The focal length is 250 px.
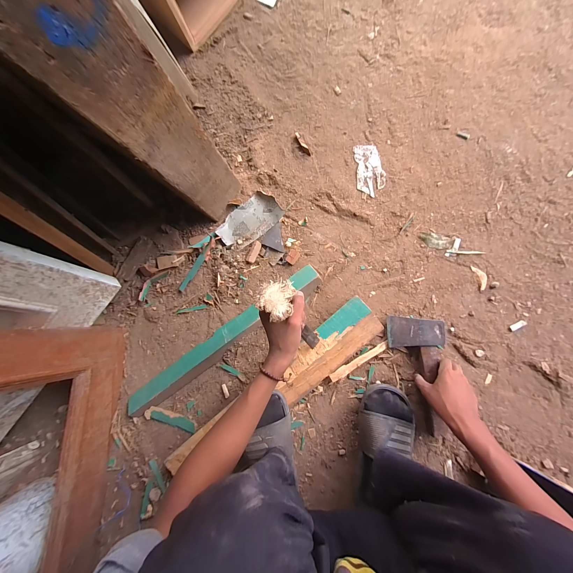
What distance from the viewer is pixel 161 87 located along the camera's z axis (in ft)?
1.069

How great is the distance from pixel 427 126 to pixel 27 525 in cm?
122.7

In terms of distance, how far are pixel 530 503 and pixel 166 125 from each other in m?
0.709

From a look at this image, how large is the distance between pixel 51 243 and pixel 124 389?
0.378 metres

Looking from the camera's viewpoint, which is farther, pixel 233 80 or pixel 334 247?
pixel 233 80

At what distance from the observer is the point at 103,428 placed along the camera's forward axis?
59.6cm

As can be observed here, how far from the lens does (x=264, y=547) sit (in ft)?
0.572

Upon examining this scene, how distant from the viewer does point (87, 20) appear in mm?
233

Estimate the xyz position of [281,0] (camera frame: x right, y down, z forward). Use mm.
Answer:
(-14, -762, 662)

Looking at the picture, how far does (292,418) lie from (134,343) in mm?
450

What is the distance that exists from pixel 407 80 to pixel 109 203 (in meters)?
0.795

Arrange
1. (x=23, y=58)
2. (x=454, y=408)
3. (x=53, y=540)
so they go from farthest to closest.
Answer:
(x=53, y=540) → (x=454, y=408) → (x=23, y=58)

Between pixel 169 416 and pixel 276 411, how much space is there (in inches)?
11.34

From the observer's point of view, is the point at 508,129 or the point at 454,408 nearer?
the point at 454,408

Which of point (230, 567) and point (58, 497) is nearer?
point (230, 567)

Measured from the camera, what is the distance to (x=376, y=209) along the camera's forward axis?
0.593 metres

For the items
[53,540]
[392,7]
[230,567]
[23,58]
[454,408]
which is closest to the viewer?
[230,567]

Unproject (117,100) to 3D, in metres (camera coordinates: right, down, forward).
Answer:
(-0.199, -0.219, 0.293)

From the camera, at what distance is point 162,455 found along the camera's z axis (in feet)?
1.974

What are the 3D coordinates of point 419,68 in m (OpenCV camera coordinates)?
(0.320, -0.524, 0.598)

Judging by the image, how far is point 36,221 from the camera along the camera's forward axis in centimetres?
45.3

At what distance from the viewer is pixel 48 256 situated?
1.586ft

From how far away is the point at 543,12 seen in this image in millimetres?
562
